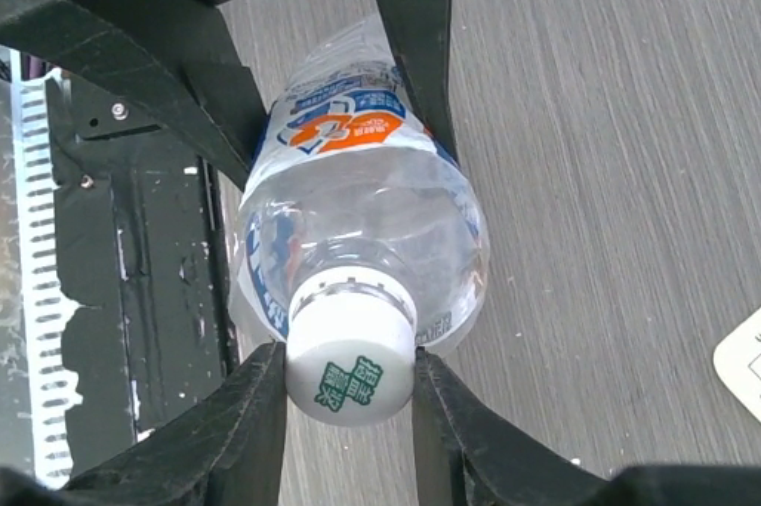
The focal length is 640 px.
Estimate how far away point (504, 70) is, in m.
0.42
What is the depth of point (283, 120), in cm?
18.7
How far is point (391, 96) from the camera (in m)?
0.18
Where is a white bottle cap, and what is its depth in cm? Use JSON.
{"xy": [351, 332], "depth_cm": 13.2}
